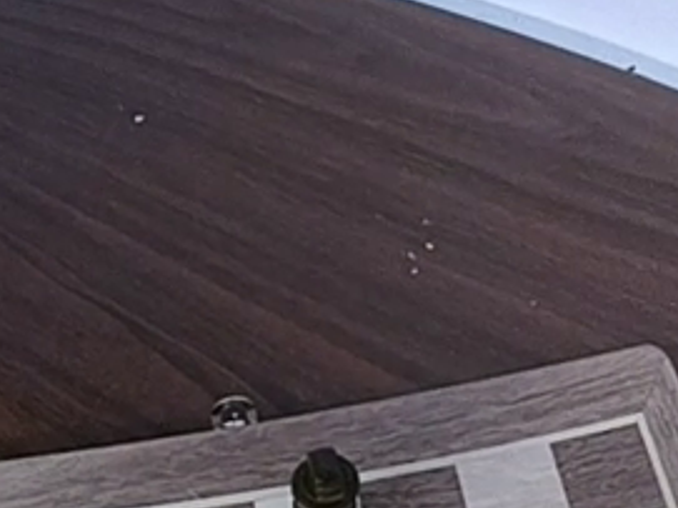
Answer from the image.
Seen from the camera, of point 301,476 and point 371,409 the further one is point 371,409.
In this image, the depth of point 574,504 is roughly 24.2cm.
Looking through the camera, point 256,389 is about 29.3cm away.
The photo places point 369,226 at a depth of 33.6cm.
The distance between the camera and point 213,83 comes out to 38.7cm.
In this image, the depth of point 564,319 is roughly 30.9cm.
